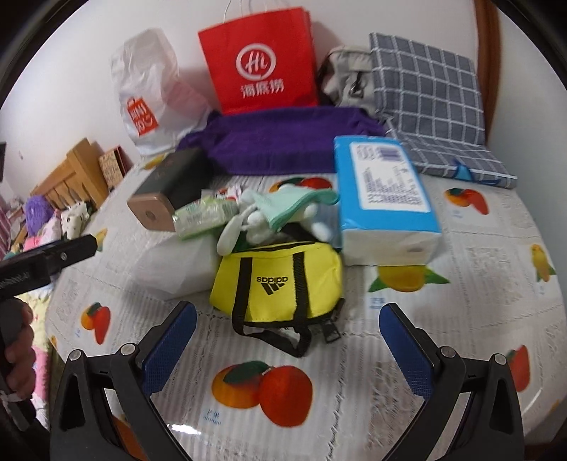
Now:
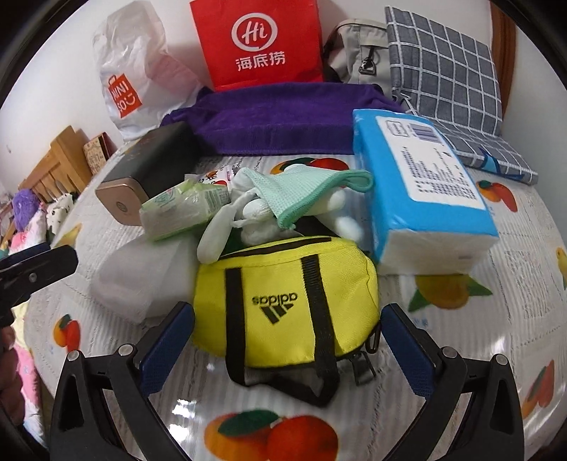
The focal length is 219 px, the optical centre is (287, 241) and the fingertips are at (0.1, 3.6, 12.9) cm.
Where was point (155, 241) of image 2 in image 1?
[184, 239]
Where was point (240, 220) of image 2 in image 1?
[246, 225]
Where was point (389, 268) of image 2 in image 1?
[355, 260]
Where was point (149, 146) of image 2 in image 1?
[172, 167]
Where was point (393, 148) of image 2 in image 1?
[357, 169]
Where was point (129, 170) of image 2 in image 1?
[157, 186]
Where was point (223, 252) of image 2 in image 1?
[234, 247]
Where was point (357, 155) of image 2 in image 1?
[337, 174]
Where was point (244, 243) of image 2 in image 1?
[249, 241]
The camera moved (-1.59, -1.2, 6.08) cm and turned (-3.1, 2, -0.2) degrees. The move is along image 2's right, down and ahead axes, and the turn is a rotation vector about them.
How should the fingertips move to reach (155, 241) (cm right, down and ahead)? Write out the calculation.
Same point in image 1: (184, 239)
Lens distortion: too large to triangulate
Estimated depth ≈ 13.5 cm
Right of the camera ≈ -9.4 cm
Down from the camera ≈ 0.0 cm
Offset = (right, down, depth) - fingertips = (-9.4, 0.0, 13.5) - (0.1, 3.6, 12.9) = (-9.5, -3.6, 0.6) cm
Between the fingers? no
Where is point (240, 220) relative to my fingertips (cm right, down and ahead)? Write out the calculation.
Same point in image 1: (246, 225)
Lens distortion: small
Corrected for the turn = (246, 225) rotated by (3.1, -2, 0.2) degrees = (238, 213)
Disparity in y = 213 - 220 = -7 px, too small to triangulate
Estimated depth ≈ 14.0 cm
Right of the camera = (x - centre x) × depth / focal length = (240 - 287) × 14.0 / 219 = -3.0 cm
Down from the camera = (y - centre y) × depth / focal length = (220 - 241) × 14.0 / 219 = -1.3 cm
Offset = (right, down, depth) - fingertips = (-3.0, -1.3, 14.0) - (0.1, 3.6, 12.9) = (-3.1, -4.9, 1.1) cm
Between the fingers? no
